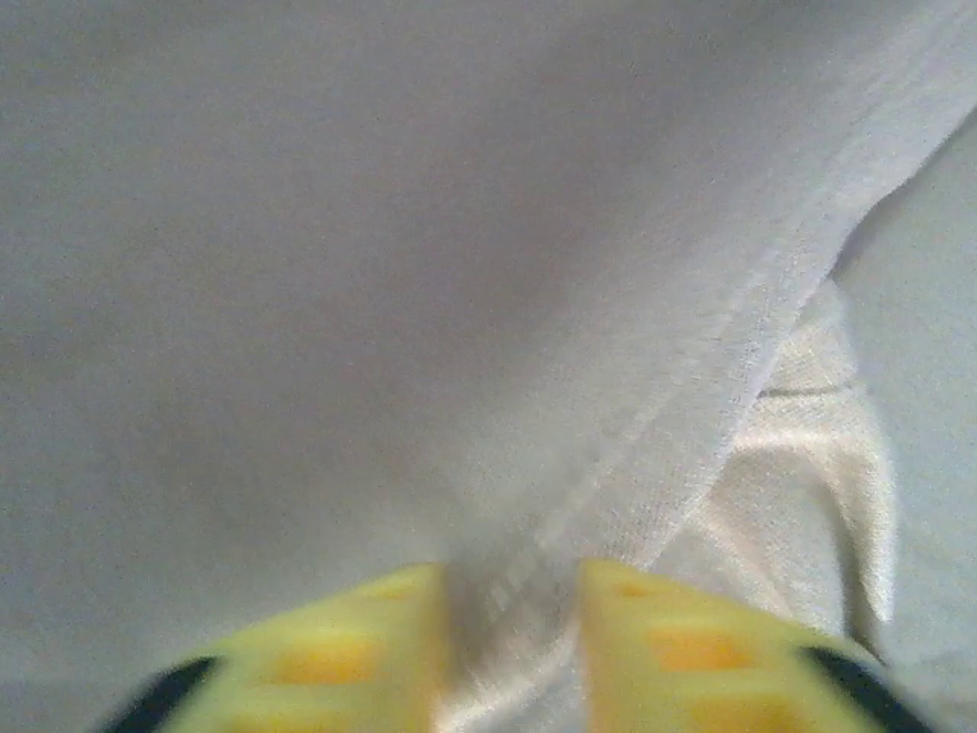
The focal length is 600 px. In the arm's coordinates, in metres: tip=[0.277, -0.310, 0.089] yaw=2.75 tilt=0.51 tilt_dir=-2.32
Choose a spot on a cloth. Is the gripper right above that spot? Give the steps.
Cloth: at (377, 286)
Going straight down, the gripper lands at: (456, 508)
Offset right in the picture ≈ -0.021 m
Offset up in the picture ≈ 0.058 m
Picture right, in the arm's axes = (cos(yaw), sin(yaw)) = (cos(2.75), sin(2.75)) = (-0.924, 0.382)
Picture up, in the arm's axes = (-sin(yaw), cos(yaw)) = (-0.382, -0.924)
Move = offset right × picture right + offset up × picture up = -0.021 × (-0.924, 0.382) + 0.058 × (-0.382, -0.924) = (-0.003, -0.062) m
Goal = tip + move = (0.277, -0.310) + (-0.003, -0.062) = (0.274, -0.372) m
Length of the move = √((-0.003)² + (-0.062)²) = 0.062 m
Lined up (within 0.02 m)? 0.062 ≥ 0.02, so no
